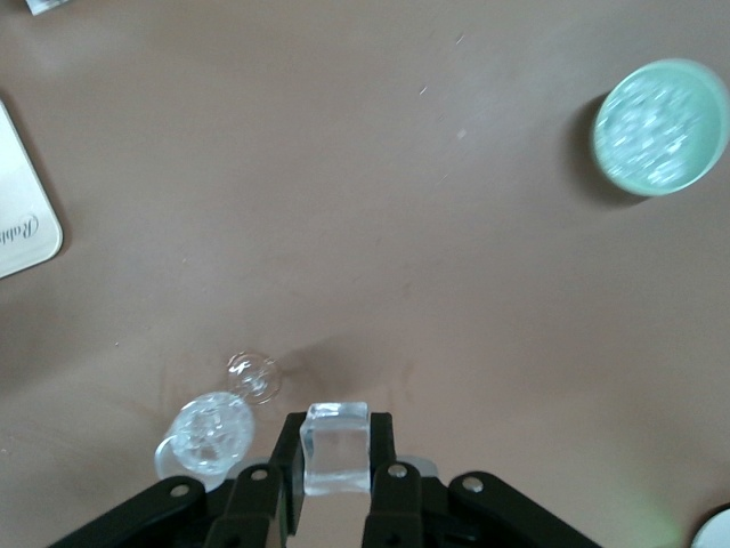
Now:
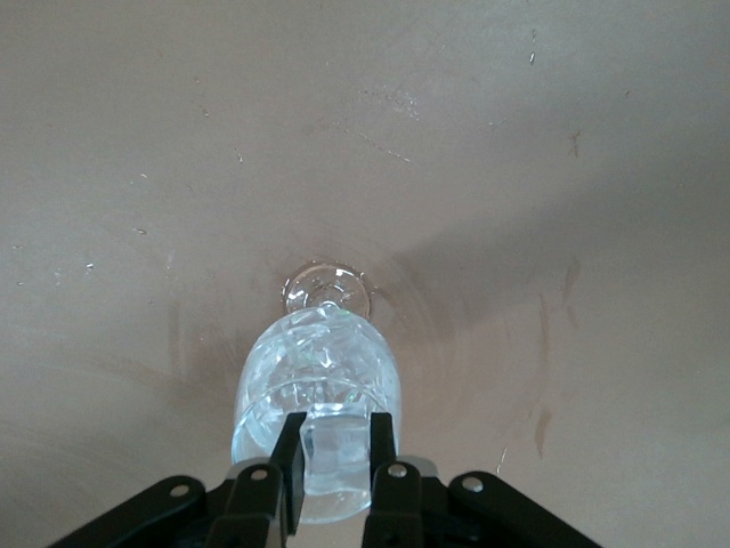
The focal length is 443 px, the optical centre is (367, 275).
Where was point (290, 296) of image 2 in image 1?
[231, 370]
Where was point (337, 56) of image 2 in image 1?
[261, 237]
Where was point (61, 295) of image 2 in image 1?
[99, 360]
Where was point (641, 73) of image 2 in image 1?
[446, 252]
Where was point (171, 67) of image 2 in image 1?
[169, 239]
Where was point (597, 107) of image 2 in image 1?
[419, 271]
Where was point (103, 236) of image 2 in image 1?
[125, 329]
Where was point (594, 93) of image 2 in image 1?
[417, 262]
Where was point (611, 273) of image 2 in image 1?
[434, 371]
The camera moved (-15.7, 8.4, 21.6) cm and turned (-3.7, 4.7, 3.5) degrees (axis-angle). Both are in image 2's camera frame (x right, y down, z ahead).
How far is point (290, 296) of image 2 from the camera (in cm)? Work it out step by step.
Match in image 1: (231, 370)
Lens distortion: small
Without the rotation = (231, 370) rotated by (3.7, -4.7, -3.5) degrees = (197, 352)
Disparity in x = 197 - 290 = -93 px
Pixels from centre = 197 - 367 = -170 px
Depth = (focal length × move right - pixels from centre × move ahead) / disparity = (443 × (-15.7) - (-170) × 21.6) / (-93) = (-6955.1 - (-3672)) / (-93) = -3283.1 / (-93) = 35.3 cm
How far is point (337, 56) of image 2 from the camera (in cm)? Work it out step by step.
Match in image 1: (261, 237)
Lens distortion: small
Without the rotation = (261, 237) rotated by (3.7, -4.7, -3.5) degrees = (218, 215)
Disparity in y = 215 - 56 = 159 px
Pixels from centre = 215 - 275 = -60 px
Depth = (focal length × move down - pixels from centre × move ahead) / disparity = (443 × 8.4 - (-60) × 21.6) / 159 = (3721.2 - (-1296)) / 159 = 5017.2 / 159 = 31.6 cm
